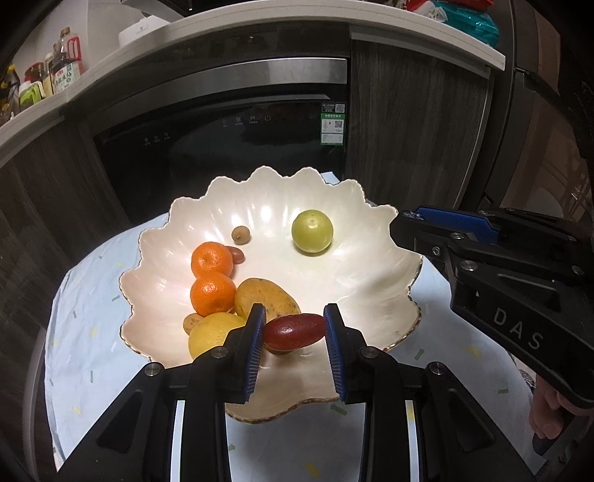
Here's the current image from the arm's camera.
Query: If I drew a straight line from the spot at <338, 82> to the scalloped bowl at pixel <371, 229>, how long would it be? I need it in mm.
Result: about 278 millimetres
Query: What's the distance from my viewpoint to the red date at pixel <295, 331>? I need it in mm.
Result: about 104 millimetres
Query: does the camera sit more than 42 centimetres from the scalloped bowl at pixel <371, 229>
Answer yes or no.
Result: no
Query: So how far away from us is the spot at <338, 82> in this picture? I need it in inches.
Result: about 12.1 inches
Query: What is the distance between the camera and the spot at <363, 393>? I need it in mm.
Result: about 64 millimetres
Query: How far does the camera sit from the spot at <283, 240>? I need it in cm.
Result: about 28.3 centimetres
